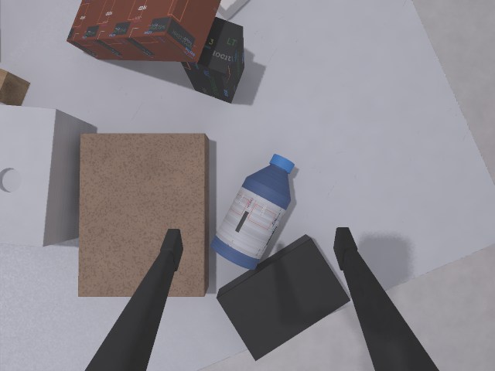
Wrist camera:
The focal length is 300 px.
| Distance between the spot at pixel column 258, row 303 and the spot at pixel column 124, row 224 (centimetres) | 19 |
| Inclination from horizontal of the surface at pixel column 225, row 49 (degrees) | 0 |
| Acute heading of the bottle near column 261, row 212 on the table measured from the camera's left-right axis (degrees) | 62 |
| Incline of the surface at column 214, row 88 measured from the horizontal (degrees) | 90 |
